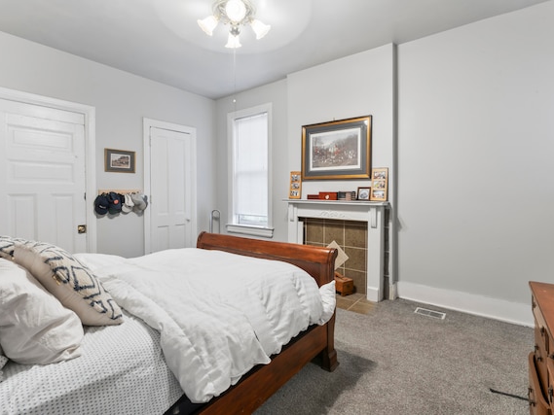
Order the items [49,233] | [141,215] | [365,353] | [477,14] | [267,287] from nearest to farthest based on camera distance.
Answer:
[267,287] < [365,353] < [477,14] < [49,233] < [141,215]

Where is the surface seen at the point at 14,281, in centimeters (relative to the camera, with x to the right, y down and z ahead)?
(-82, 23, 92)

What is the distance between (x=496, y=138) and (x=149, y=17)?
326 cm

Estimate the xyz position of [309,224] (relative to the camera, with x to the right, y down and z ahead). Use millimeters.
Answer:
(404, 220, 3732)

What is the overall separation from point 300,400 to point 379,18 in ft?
9.99

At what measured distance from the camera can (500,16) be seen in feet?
8.57

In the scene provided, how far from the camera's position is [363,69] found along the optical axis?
327cm

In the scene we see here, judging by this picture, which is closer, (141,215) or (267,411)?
(267,411)

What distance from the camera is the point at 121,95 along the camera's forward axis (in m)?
3.70

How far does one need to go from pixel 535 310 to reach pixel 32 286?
197 cm

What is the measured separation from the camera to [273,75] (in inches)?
152

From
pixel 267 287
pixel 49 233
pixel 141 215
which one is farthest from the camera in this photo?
pixel 141 215

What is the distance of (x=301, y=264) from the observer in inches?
81.6

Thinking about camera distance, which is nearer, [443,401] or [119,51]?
[443,401]

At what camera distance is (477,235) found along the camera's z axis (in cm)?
277

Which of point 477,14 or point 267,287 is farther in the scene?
point 477,14

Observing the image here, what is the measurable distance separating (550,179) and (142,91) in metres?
4.48

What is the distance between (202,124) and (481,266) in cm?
409

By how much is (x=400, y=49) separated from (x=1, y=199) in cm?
428

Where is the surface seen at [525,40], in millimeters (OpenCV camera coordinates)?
(2100, -1418, 2521)

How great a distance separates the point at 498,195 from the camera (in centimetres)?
266

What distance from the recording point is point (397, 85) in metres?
3.17

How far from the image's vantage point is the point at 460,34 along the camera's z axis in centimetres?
280
